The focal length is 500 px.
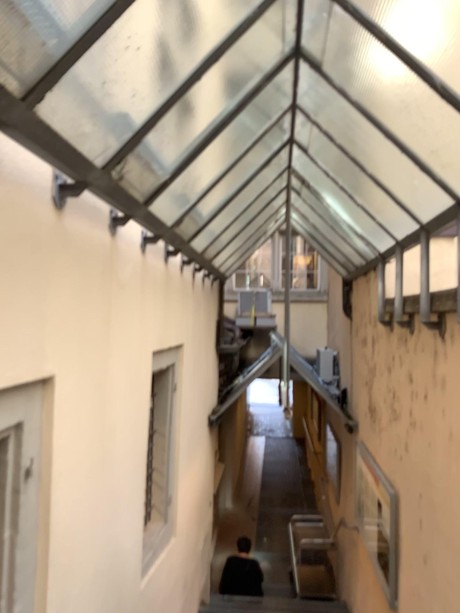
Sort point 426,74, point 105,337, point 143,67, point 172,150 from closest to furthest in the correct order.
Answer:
1. point 143,67
2. point 426,74
3. point 172,150
4. point 105,337

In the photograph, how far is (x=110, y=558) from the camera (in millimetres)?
2666

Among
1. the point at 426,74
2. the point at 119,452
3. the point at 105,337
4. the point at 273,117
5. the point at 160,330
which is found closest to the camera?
the point at 426,74

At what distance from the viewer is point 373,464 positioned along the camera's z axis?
4613 mm

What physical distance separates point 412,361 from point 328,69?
196 centimetres

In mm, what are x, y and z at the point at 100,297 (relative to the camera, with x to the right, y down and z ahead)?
(-639, -38, 2467)

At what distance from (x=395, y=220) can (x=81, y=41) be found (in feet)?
7.36

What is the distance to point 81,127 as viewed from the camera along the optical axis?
161 centimetres

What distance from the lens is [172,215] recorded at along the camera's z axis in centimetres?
306

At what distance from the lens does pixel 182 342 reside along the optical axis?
4488 mm

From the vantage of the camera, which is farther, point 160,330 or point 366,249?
point 366,249

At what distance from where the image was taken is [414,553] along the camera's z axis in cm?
335

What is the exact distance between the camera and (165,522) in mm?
4324

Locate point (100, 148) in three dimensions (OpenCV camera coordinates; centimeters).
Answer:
(-46, -56, 179)

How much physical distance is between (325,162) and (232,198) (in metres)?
0.77

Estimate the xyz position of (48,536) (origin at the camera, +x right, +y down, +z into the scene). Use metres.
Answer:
(-0.72, 0.91, 1.97)

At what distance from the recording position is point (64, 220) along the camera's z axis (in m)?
1.99

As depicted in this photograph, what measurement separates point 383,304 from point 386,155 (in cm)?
193

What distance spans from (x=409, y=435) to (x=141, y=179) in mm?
2496

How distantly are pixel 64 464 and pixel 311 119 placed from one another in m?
2.31

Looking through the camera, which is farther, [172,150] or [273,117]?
[273,117]

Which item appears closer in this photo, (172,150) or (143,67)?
(143,67)

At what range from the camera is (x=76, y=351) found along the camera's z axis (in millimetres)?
2166
